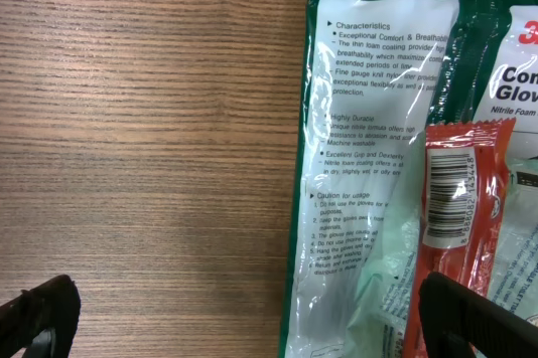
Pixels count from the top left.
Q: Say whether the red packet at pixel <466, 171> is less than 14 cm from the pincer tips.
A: Yes.
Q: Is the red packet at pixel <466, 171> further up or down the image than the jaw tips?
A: In the image, the red packet at pixel <466, 171> appears further up.
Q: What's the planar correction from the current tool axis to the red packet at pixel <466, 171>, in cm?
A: Move the gripper 6.8 cm right and 3.0 cm up.
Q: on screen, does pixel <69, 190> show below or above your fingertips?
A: Pixel <69, 190> appears above the fingertips in the photo.
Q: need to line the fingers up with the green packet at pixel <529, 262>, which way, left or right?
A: Confirmed: right.
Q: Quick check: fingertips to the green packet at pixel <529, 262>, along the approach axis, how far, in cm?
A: Roughly 2.7 cm ahead of the tips.
